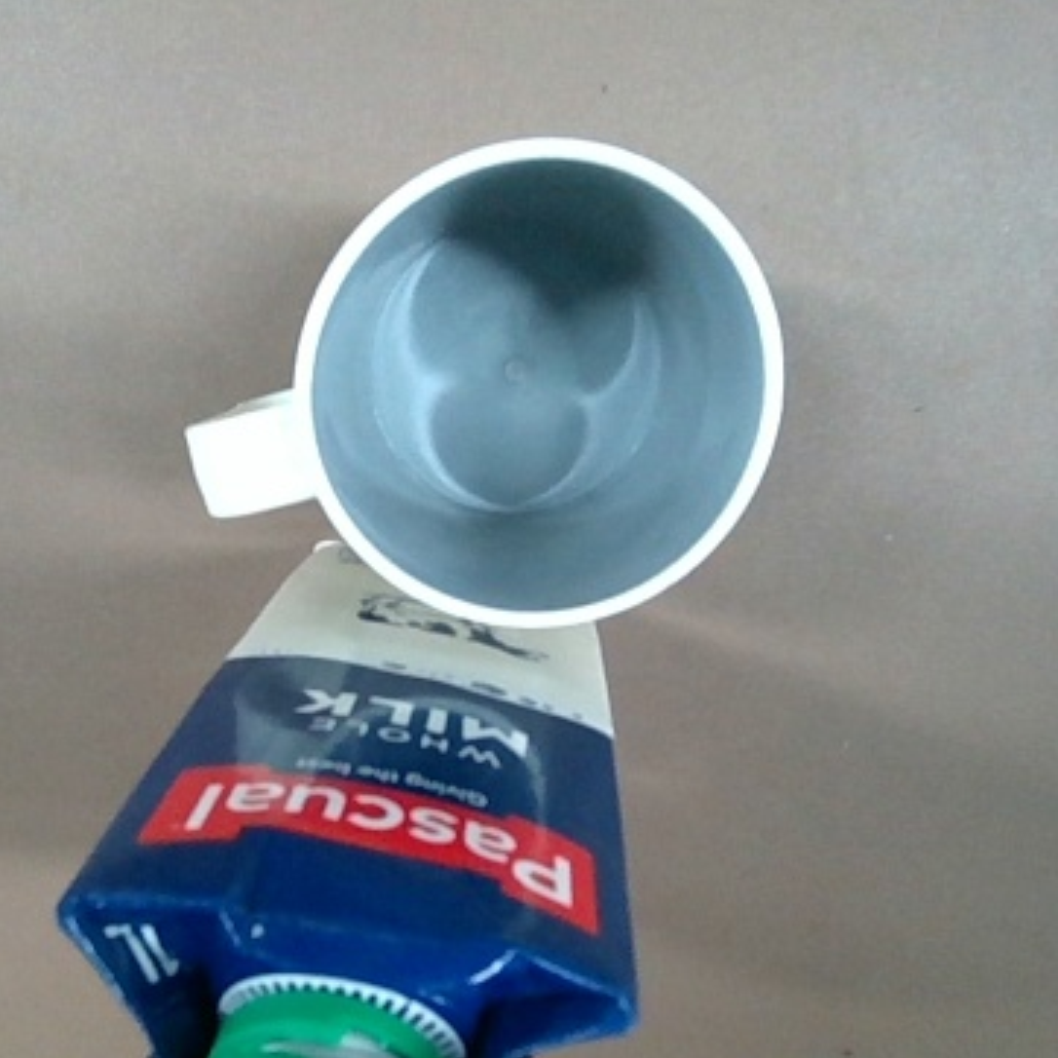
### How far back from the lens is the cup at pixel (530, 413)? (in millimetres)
about 281 millimetres

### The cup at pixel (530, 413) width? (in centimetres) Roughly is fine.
about 8 centimetres

